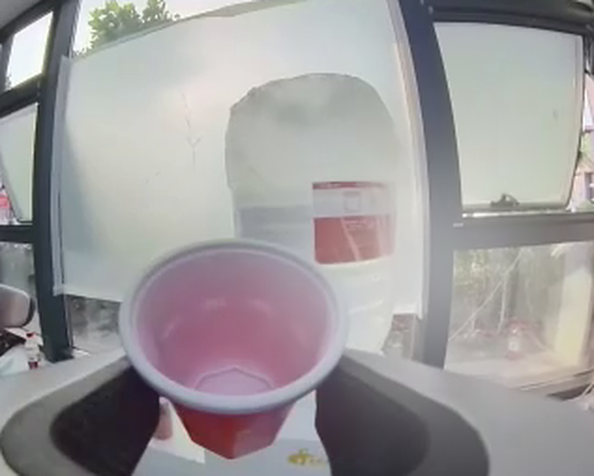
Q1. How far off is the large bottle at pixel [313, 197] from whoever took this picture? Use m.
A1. 0.337m

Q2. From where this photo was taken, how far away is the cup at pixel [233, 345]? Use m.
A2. 0.109m

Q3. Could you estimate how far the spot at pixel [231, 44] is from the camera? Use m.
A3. 0.956m

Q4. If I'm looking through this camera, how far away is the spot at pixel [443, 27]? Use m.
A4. 0.868m

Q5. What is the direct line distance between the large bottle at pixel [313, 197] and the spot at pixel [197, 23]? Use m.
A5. 1.145m

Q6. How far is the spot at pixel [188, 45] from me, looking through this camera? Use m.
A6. 0.969m

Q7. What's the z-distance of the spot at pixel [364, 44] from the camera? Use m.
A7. 0.920m

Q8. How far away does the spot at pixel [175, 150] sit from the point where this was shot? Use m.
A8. 1.015m

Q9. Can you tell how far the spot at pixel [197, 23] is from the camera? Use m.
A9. 0.957m

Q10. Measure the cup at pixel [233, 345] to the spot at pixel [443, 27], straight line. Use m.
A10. 1.256m

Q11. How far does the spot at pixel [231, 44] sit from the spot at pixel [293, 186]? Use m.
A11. 0.970m

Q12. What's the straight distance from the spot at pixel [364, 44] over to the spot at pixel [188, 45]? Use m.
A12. 0.717m

